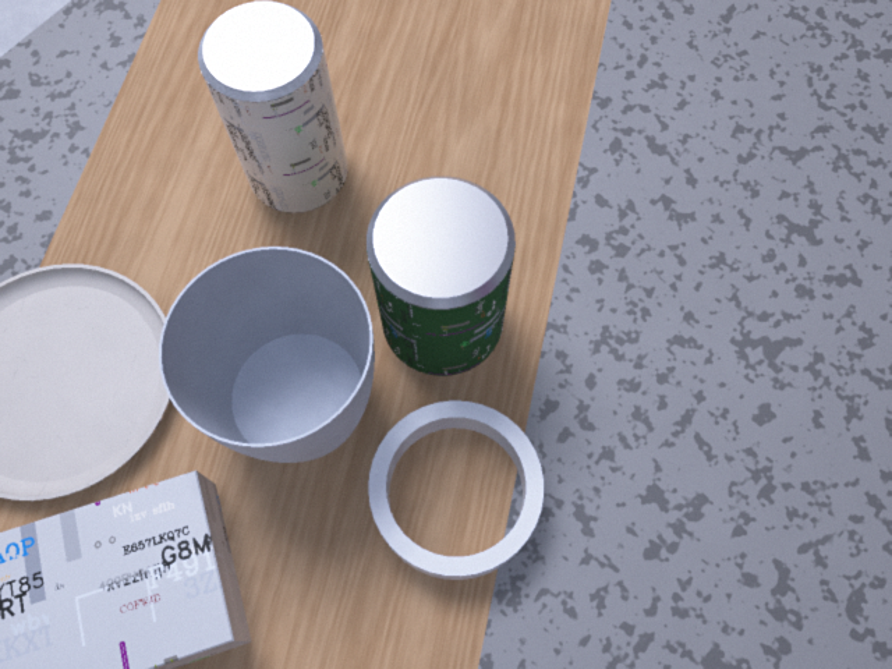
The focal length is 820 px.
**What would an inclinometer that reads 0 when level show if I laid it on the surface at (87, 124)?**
0 degrees.

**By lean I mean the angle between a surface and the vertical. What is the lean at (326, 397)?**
90 degrees.

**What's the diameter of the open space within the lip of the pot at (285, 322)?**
0.102 metres.

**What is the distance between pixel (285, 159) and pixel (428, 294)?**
0.143 metres.

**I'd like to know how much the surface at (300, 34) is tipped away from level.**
0 degrees.

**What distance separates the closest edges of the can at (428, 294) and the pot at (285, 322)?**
0.009 metres.

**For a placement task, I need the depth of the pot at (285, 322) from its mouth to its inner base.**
0.089 metres.

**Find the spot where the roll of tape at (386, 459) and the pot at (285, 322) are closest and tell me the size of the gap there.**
0.017 metres.

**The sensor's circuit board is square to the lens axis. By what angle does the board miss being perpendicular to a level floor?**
69 degrees.

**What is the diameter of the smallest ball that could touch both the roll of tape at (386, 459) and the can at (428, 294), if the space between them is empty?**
0.021 metres.

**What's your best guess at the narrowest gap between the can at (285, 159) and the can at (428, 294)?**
0.074 metres.

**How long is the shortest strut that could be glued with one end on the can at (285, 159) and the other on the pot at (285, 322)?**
0.071 metres.

